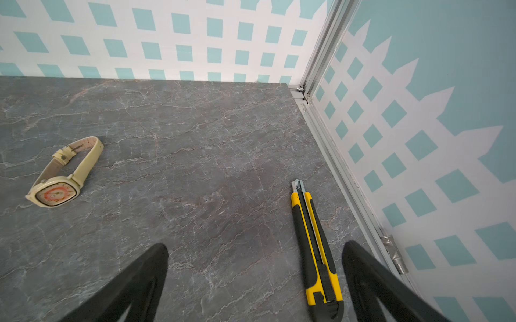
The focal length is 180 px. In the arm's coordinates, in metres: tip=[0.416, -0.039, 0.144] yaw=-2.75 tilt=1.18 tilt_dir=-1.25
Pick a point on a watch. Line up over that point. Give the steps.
Watch: pixel (52, 190)
Where the gripper would land: (233, 292)
Error right in the image: about -0.209 m
Error up in the image: about 0.079 m
Image right, in the arm's axes = (cos(yaw), sin(yaw)) = (cos(-2.75), sin(-2.75)) = (-0.924, -0.382)
Image up, in the arm's axes = (-sin(yaw), cos(yaw)) = (0.382, -0.924)
Move = error right * image right + error up * image up = -0.209 * (-0.924, -0.382) + 0.079 * (0.382, -0.924) = (0.223, 0.007) m
Target = tip + move = (0.416, -0.039) + (0.223, 0.007) = (0.639, -0.032) m
Length of the move = sqrt(0.223^2 + 0.007^2) = 0.223 m
Lined up already (within 0.02 m)? 0.223 >= 0.02, so no
